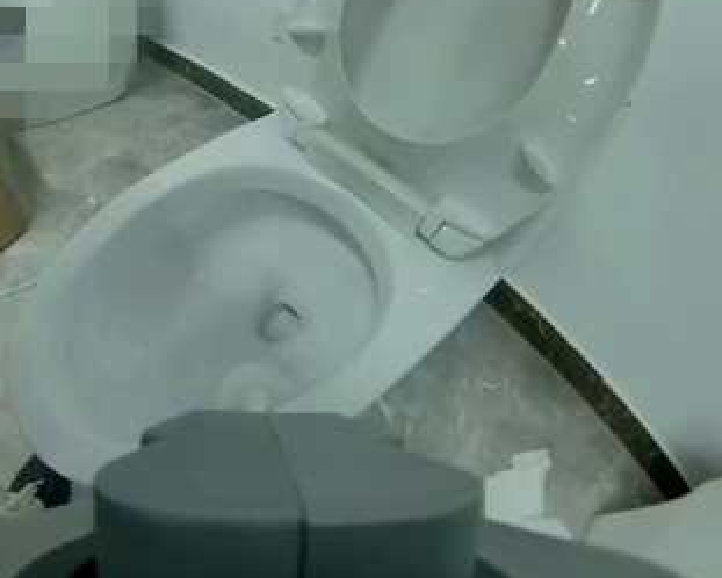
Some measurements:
How much more depth does the surface at (12, 300) have than the surface at (479, 256)? Answer in a sentence.
Answer:
The surface at (12, 300) is farther from the camera than the surface at (479, 256) by 10.7 cm.
Which of the two, the bowl @ (107, 316) or the surface at (488, 265), is further from the camera? Answer in a sentence.
Answer:
Comparing how far the bowl @ (107, 316) and the surface at (488, 265) are from the camera, the farther is the surface at (488, 265).
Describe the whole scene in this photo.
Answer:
A white toilet with its seat raised stands on a grey, marble-look floor beside a pale wall with a dark baseboard. A grey gripper reaches in from the bottom edge, and some white, paper-like scraps lie on the floor. Part of the upper left corner is pixelated.
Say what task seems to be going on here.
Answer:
It looks like a bathroom chore around the toilet, possibly cleaning it, though the photo doesn't make the exact task certain.
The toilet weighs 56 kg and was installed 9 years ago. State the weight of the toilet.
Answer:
The toilet weighs 56 kg.
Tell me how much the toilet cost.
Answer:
The photo doesn't show what the toilet cost, so I can't tell.
